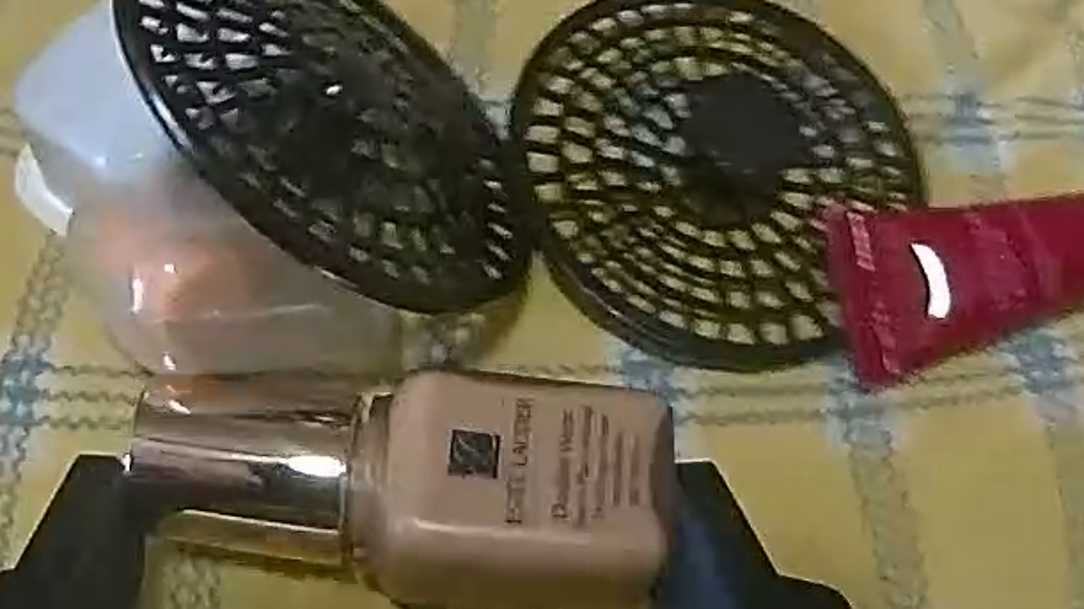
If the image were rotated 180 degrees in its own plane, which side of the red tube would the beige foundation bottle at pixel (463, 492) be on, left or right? Right.
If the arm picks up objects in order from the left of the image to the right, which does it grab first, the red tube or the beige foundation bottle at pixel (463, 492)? The beige foundation bottle.
